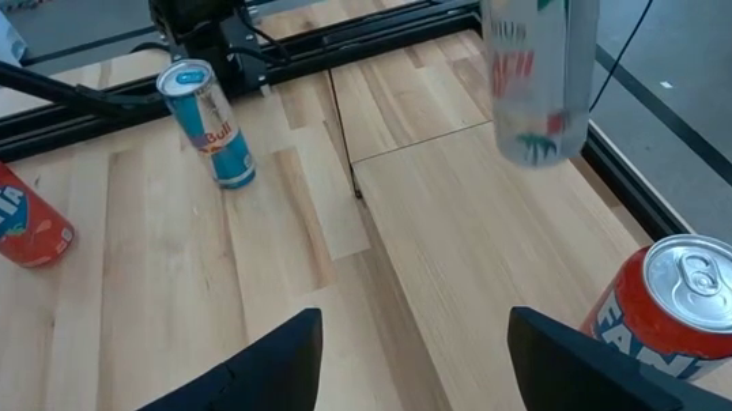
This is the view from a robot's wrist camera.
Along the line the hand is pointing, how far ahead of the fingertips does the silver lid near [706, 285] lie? 9 centimeters or so.
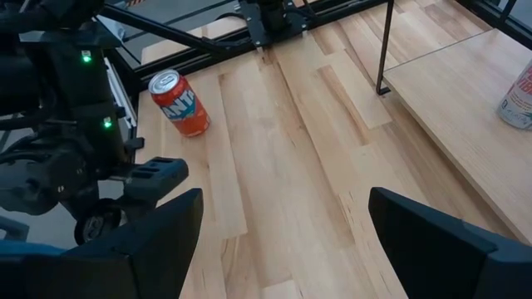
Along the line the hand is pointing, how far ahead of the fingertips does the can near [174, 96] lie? 34 centimeters or so.
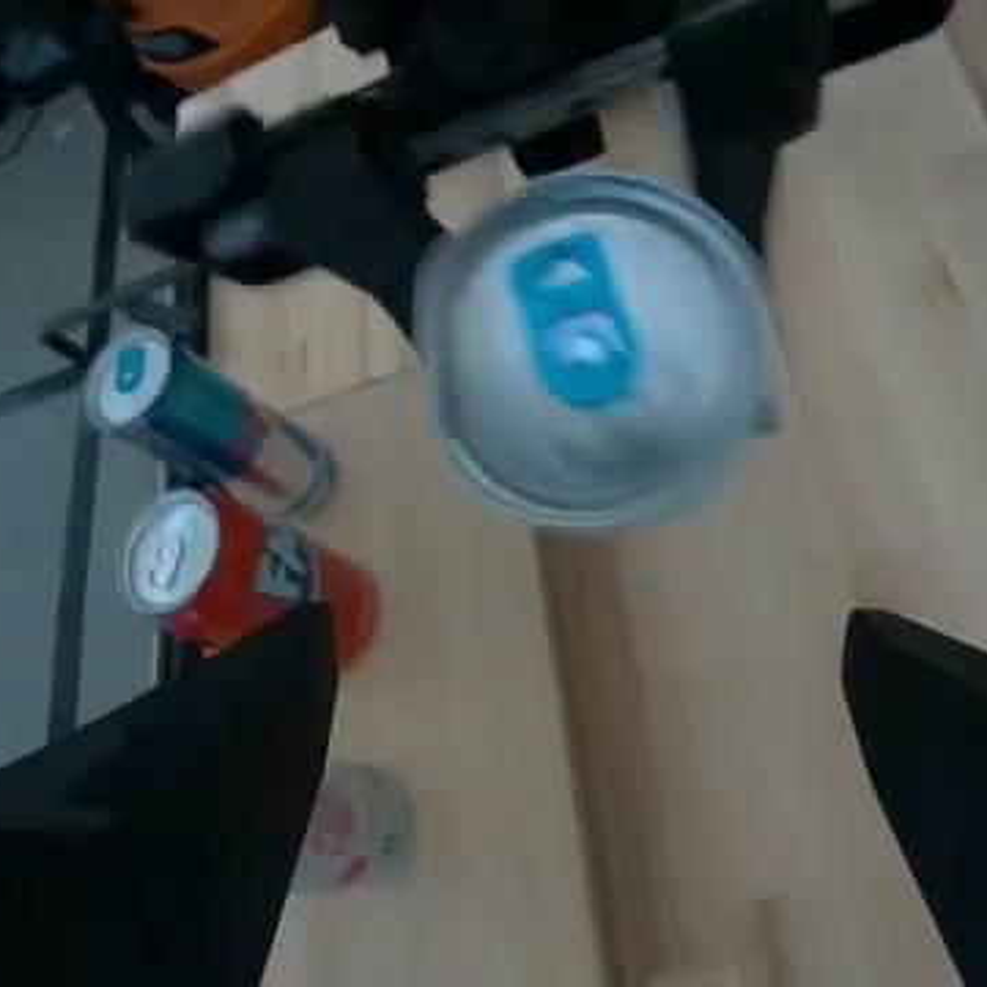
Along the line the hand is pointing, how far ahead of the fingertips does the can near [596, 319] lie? 3 centimeters or so.
